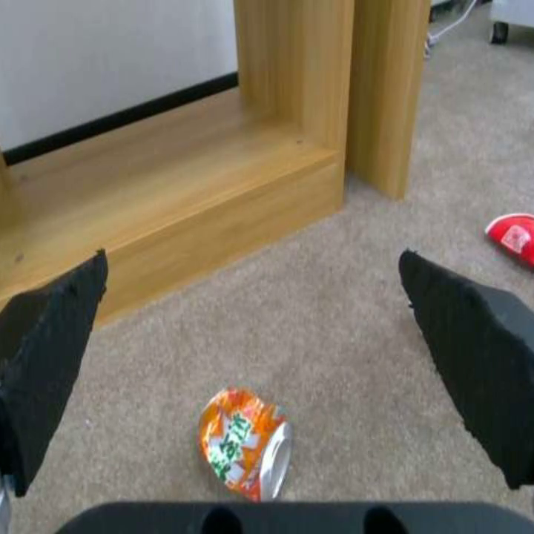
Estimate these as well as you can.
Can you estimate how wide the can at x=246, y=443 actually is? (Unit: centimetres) about 9.6 cm
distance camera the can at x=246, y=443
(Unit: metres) about 0.362 m
